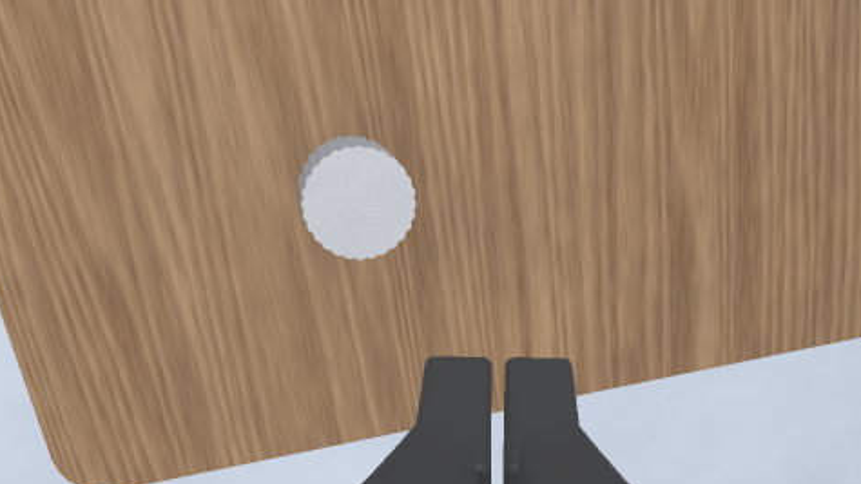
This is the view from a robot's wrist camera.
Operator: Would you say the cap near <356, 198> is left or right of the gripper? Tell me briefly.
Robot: The cap near <356, 198> is positioned to the gripper's left.
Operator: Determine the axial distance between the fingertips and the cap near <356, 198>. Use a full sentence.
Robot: The forward offset of the cap near <356, 198> from the gripper's fingertips along the gripper's axis is 6.6 inches.
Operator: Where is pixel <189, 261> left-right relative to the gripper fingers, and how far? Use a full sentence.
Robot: The left-right offset of pixel <189, 261> with respect to the end effector is 4.3 inches to the left.
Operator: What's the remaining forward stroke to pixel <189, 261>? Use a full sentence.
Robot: The forward distance from the fingertips along the approach axis to pixel <189, 261> is 6.9 inches.
